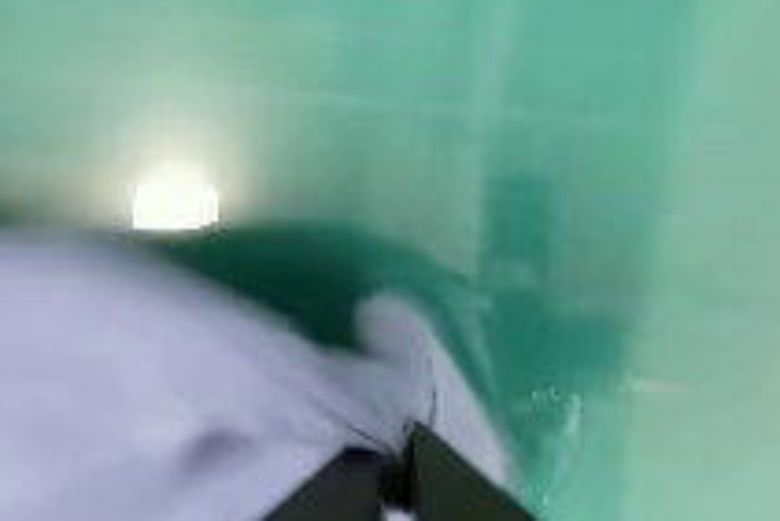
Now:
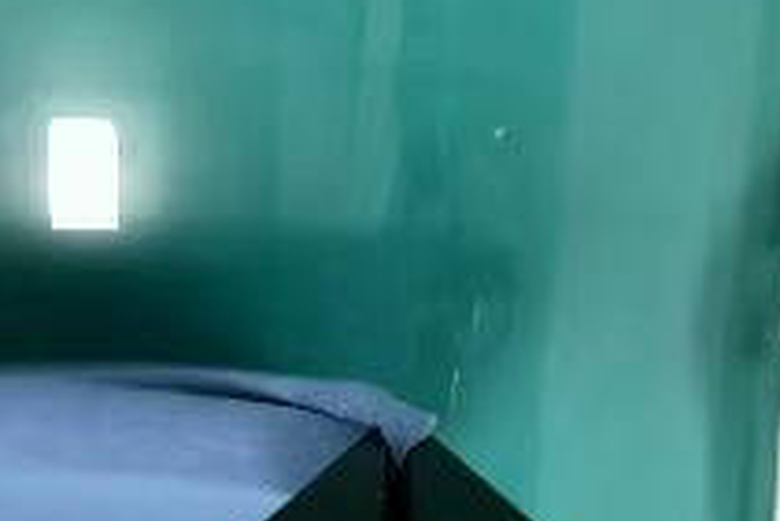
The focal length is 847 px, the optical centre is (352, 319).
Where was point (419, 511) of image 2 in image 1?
on the gripper
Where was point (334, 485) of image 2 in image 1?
on the gripper
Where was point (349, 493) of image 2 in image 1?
on the gripper
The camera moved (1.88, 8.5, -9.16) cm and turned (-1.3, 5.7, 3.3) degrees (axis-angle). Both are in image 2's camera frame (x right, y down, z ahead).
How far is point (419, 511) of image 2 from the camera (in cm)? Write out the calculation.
In image 1: it moves with the camera, so can't triangulate
Depth: about 12.9 cm
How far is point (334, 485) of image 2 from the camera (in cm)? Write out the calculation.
In image 1: it moves with the camera, so can't triangulate
Depth: about 13.4 cm
